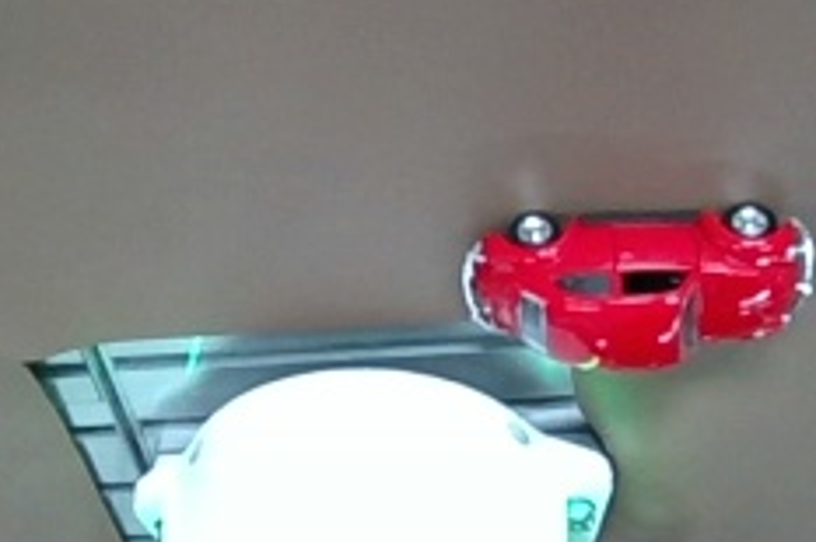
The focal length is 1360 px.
The toy width?
A: 5.0cm
B: 8.4cm
A
How long is it, the toy?
A: 41.7cm
B: 11.2cm
C: 26.9cm
D: 17.3cm
B
How far does the camera sit from the toy?
A: 42.8cm
B: 92.9cm
C: 19.7cm
D: 201.8cm
A
